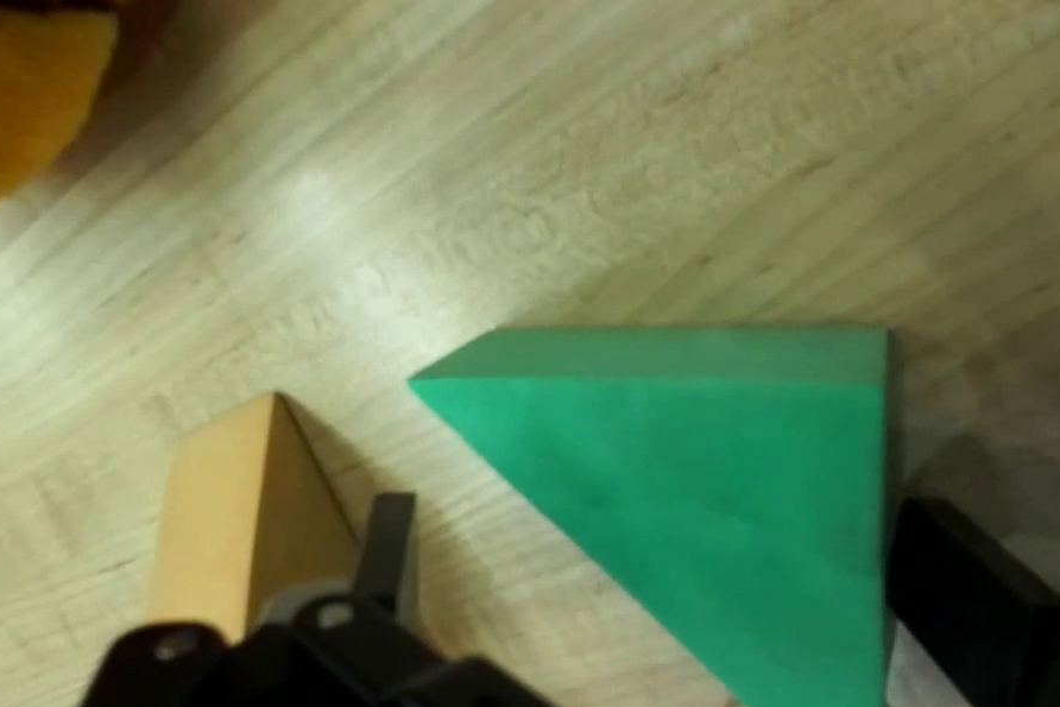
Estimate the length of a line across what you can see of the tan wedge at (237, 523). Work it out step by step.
True size ~ 4.4 cm
Opposite edges: (149, 575), (323, 473)
Size in the image = sqrt((323 - 149)**2 + (575 - 473)**2) = 202 px
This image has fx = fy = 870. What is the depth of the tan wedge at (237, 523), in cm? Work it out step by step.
Depth = focal length * true size / size in the image = 870 * 4.4 / 202 = 19.0 cm
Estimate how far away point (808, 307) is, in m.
0.155
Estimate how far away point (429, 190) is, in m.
0.176
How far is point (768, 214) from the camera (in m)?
0.153
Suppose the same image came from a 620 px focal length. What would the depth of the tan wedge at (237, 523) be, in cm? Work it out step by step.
Depth = focal length * true size / size in the image = 620 * 4.4 / 202 = 13.5 cm
